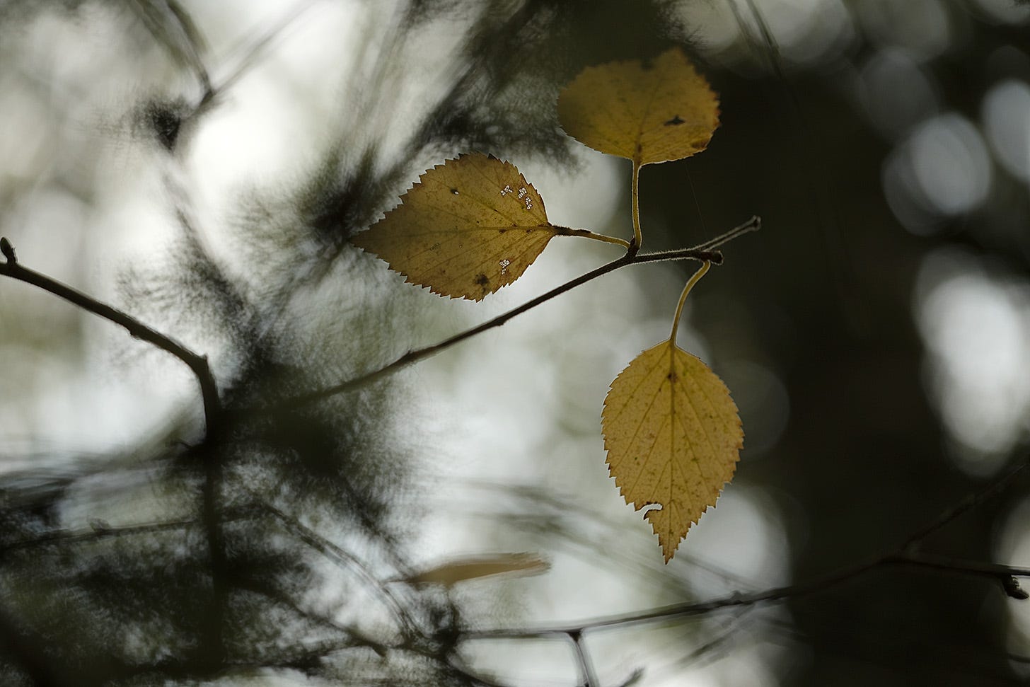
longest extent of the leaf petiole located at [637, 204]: 1.8 cm
